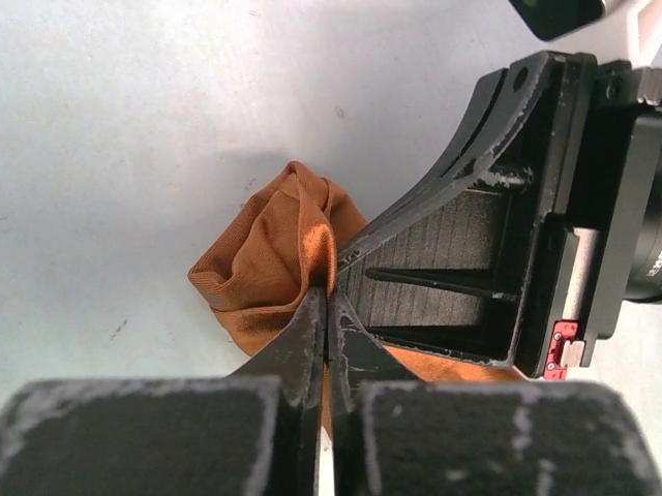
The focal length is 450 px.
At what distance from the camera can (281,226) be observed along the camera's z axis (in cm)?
15.7

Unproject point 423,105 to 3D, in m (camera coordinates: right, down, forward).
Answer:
(0.047, -0.072, 0.224)

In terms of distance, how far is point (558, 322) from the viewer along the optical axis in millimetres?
136

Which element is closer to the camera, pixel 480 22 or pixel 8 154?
pixel 8 154

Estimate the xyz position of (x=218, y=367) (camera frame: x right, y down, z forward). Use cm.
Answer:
(-4.1, 4.3, 16.1)

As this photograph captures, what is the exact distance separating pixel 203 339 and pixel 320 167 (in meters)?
0.085

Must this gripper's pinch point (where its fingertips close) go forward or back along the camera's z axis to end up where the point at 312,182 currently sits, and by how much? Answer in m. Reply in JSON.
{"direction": "forward", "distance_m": 0.019}

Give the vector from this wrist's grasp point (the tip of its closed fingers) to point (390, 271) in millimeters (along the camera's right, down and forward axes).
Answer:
(21, -10, 2)

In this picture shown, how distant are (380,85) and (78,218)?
0.143 m

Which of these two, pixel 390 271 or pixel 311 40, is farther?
pixel 311 40

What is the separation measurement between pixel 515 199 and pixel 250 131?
10.3 cm

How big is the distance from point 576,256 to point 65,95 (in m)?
0.173

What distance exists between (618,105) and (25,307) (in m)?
0.187

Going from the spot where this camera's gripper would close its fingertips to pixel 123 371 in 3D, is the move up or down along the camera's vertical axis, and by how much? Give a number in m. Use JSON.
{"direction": "down", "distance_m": 0.023}

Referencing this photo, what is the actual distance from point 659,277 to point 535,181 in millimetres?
56

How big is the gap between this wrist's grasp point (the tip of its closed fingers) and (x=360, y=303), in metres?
0.011

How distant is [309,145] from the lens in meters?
0.190

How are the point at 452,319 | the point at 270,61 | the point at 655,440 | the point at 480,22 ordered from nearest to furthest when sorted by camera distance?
1. the point at 452,319
2. the point at 270,61
3. the point at 480,22
4. the point at 655,440

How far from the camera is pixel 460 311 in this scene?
0.155 m

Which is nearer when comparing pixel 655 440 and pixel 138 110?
pixel 138 110

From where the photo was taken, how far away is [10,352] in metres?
0.133

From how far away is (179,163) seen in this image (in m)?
0.164

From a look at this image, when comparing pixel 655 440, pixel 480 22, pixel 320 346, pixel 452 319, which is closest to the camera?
pixel 320 346

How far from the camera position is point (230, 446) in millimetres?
31

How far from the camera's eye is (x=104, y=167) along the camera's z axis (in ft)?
0.498

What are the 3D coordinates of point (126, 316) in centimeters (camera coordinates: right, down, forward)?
(-6.9, 2.3, 14.9)

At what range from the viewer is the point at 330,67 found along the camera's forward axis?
0.657 feet
